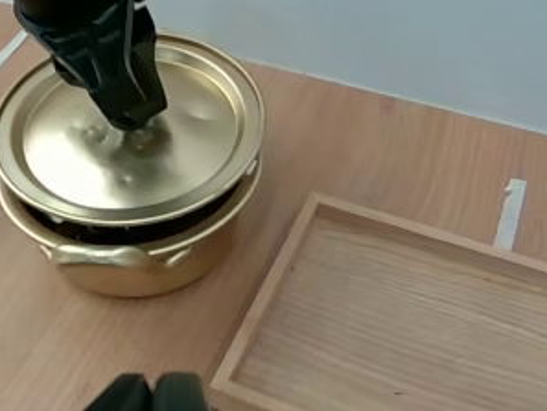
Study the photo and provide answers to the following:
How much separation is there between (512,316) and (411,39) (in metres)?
0.23

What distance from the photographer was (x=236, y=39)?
61.6cm

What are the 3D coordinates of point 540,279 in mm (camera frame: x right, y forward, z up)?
(165, 451, -46)

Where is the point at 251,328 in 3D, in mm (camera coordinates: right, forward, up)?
(-13, 414, -71)

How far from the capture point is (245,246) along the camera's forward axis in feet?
1.60

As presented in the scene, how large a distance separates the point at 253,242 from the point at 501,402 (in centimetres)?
18.5

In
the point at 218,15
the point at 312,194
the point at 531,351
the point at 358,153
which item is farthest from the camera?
the point at 218,15

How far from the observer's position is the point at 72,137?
1.393 ft

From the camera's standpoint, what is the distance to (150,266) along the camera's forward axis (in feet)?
1.29

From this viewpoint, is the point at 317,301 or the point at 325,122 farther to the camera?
the point at 325,122

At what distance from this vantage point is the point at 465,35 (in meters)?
0.53

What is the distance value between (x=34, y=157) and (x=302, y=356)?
19.6 cm

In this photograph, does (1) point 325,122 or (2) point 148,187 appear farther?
(1) point 325,122

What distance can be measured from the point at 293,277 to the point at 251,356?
0.209 feet

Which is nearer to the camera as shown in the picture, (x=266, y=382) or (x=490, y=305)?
(x=266, y=382)

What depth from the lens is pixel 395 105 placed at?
58.7 centimetres

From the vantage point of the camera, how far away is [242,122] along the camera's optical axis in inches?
17.28

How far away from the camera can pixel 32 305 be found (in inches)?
17.80

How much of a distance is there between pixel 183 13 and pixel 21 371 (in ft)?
1.11

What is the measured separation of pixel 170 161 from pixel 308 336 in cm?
13.2

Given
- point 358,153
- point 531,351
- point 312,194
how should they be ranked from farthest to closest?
point 358,153 → point 312,194 → point 531,351

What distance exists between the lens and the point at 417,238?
0.47 m

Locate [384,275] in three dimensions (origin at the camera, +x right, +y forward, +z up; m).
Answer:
(0.070, 0.460, -0.045)
